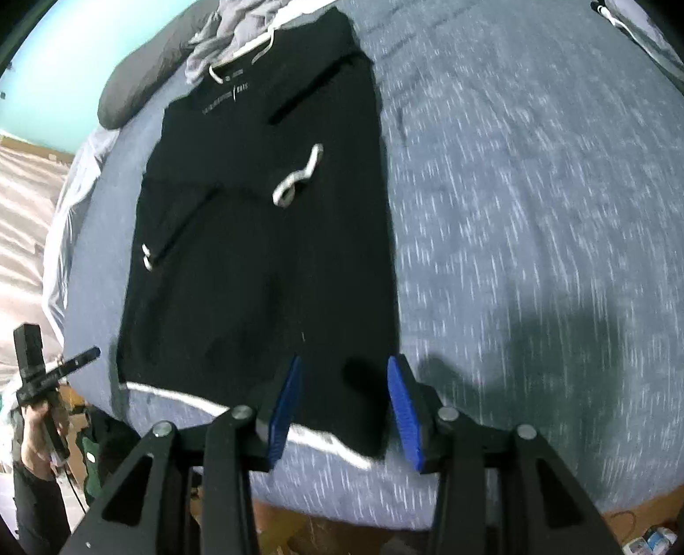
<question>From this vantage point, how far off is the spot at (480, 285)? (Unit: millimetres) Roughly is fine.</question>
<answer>Roughly 146 millimeters.</answer>
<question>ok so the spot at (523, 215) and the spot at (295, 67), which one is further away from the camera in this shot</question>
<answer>The spot at (295, 67).</answer>
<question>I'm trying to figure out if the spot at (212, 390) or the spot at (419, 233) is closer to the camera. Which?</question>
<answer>The spot at (419, 233).</answer>
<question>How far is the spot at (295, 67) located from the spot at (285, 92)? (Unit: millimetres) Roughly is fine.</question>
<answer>Roughly 56 millimeters.</answer>
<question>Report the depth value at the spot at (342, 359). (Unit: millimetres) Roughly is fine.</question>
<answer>Roughly 168 millimeters.</answer>
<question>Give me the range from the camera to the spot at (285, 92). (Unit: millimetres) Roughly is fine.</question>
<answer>Roughly 267 millimeters.</answer>
